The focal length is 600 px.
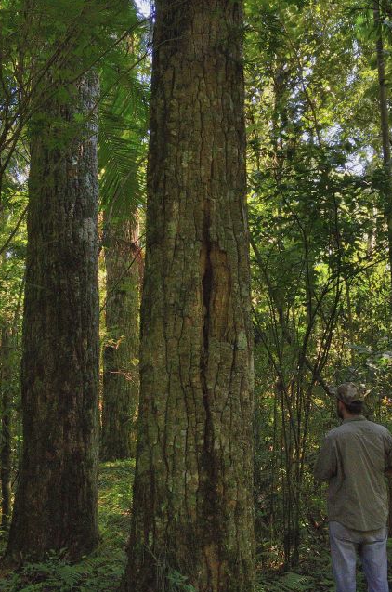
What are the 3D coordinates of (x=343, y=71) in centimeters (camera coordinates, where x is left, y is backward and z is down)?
(-192, -791, -293)

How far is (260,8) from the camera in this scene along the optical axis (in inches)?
233

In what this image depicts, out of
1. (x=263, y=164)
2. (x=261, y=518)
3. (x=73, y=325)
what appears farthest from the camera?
(x=263, y=164)

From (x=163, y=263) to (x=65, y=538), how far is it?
10.3 ft

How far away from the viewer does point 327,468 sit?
4894 mm

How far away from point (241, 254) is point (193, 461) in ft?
4.43

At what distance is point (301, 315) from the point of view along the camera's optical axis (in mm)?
7483

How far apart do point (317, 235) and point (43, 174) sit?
2850mm

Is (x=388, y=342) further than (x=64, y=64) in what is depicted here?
Yes

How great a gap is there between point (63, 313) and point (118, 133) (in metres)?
3.46

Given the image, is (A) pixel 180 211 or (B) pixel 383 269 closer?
(A) pixel 180 211

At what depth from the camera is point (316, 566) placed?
20.8 ft

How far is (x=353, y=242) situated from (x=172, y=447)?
3.57 m

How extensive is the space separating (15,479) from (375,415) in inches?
187

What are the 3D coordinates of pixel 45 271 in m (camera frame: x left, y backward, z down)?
(1.46, -5.88, -0.23)

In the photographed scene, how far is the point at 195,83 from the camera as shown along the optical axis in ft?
13.3

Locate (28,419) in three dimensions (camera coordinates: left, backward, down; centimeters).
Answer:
(159, -574, 117)

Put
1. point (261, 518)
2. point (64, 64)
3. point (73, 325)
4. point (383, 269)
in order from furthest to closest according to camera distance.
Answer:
point (383, 269) > point (261, 518) > point (73, 325) > point (64, 64)

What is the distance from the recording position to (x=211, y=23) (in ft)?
13.6

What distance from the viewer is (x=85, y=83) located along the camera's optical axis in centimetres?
637

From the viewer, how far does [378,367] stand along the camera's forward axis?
694 cm

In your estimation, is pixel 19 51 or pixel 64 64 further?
pixel 64 64

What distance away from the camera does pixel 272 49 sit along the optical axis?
5.88 m
